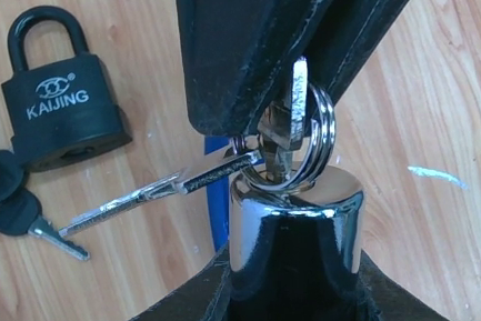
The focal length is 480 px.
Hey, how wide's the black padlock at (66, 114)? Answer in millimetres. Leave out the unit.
52

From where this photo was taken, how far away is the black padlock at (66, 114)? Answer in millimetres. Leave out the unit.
243

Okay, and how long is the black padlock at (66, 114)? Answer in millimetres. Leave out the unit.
89

